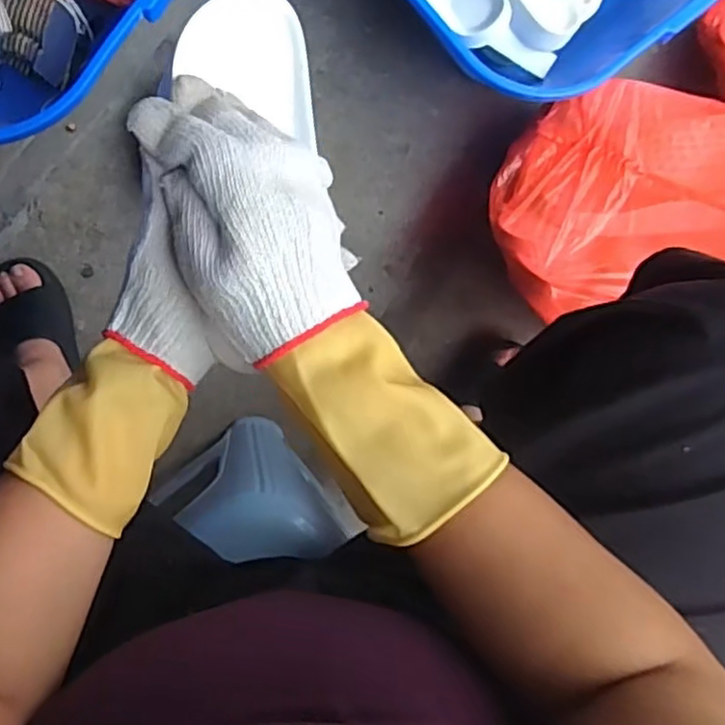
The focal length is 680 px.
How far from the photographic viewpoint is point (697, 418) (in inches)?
17.64

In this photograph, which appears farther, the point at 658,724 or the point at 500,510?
the point at 500,510

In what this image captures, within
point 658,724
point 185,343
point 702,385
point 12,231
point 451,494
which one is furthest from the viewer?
point 12,231

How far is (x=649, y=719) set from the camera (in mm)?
320

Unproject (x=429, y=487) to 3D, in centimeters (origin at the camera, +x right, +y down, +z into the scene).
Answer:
(3.0, 5.9, 36.0)

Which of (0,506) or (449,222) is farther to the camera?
(449,222)

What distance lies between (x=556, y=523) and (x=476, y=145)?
0.70m

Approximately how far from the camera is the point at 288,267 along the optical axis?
1.160 ft

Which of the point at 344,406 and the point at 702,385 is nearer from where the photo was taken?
the point at 344,406

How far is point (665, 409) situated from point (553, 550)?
0.15 m

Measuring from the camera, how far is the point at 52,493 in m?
0.36

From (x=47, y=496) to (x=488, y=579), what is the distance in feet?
0.75

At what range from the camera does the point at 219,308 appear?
357mm

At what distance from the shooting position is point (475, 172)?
3.115 feet

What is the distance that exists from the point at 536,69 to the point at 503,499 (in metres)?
0.70

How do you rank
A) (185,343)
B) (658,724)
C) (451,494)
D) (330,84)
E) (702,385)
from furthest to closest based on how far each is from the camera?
1. (330,84)
2. (702,385)
3. (185,343)
4. (451,494)
5. (658,724)

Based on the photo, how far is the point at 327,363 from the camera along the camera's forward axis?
36.2 centimetres

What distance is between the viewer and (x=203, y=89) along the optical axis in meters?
0.39

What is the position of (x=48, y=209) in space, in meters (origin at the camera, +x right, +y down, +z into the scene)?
(-0.420, -0.205, 0.833)

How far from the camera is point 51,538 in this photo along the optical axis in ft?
1.15

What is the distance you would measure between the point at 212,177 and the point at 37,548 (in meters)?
0.21

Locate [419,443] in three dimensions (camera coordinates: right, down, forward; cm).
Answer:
(2.5, 3.8, 36.2)

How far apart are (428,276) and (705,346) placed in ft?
1.74
